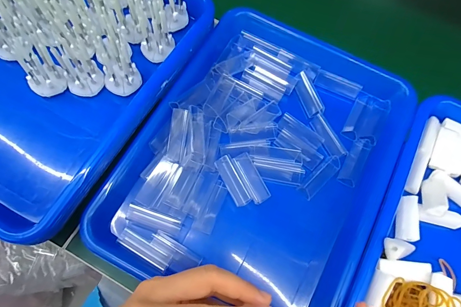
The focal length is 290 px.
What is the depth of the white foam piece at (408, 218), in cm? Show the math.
Edge pixels: (407, 195), (407, 242)
Physical size ≈ 4.8 cm
Size in pixels = 242 − 195 = 47 px
Distance from the camera = focal length × physical size / size in pixels = 290 × 4.8 / 47 = 29.6 cm
